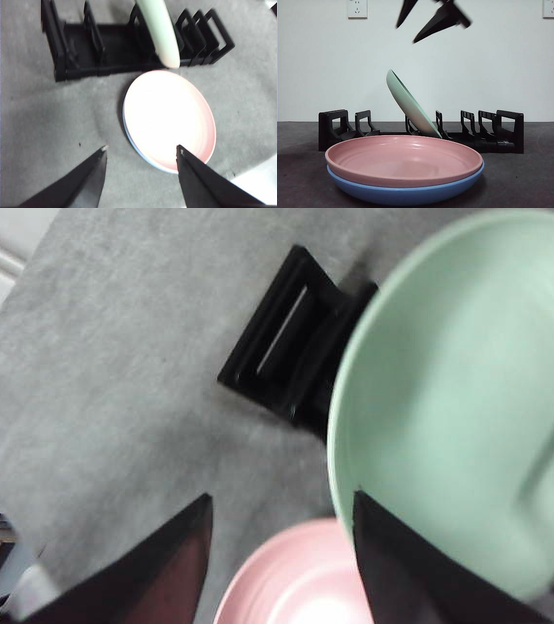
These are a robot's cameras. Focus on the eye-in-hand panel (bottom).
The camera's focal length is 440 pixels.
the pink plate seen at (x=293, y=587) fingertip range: 23.4 cm.
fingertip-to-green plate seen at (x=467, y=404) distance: 16.0 cm.
